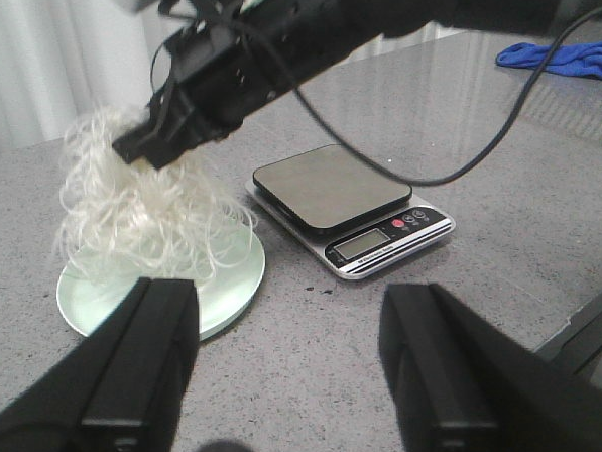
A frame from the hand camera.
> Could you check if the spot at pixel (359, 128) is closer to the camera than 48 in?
Yes
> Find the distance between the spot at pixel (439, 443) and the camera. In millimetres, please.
That's 79 mm.
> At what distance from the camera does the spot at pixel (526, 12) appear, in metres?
Somewhere near 0.292 m.
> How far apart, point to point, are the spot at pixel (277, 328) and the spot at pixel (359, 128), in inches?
Roughly 16.0 in in a straight line.
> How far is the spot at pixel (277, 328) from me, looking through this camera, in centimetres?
42.1 cm.
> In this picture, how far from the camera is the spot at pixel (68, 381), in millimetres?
It's roughly 77 mm from the lens.
